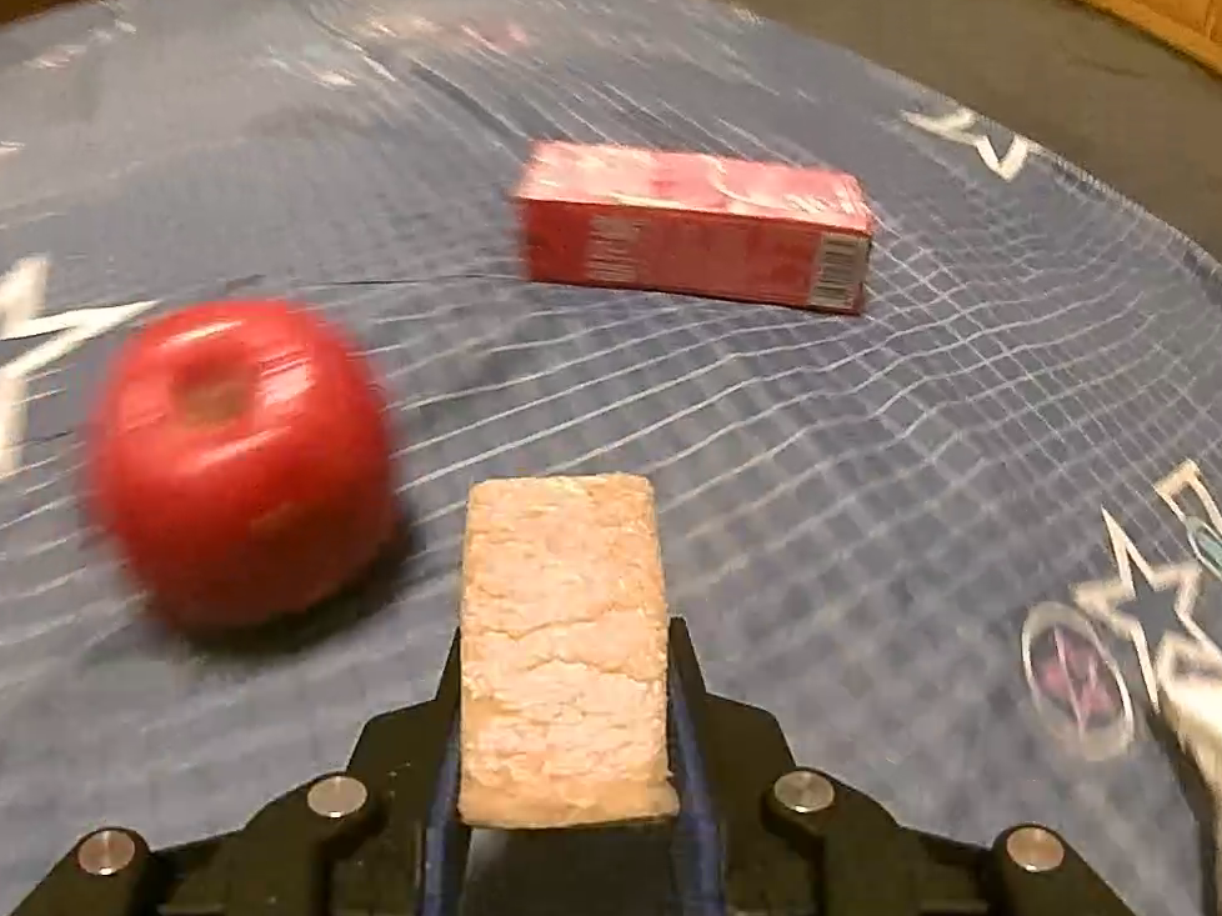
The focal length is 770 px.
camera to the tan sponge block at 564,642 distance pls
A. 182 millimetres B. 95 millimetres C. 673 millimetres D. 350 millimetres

B

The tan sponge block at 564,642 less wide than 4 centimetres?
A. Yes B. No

A

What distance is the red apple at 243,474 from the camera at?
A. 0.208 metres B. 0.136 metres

B

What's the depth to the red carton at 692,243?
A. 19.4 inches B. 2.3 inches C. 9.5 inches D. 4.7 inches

C

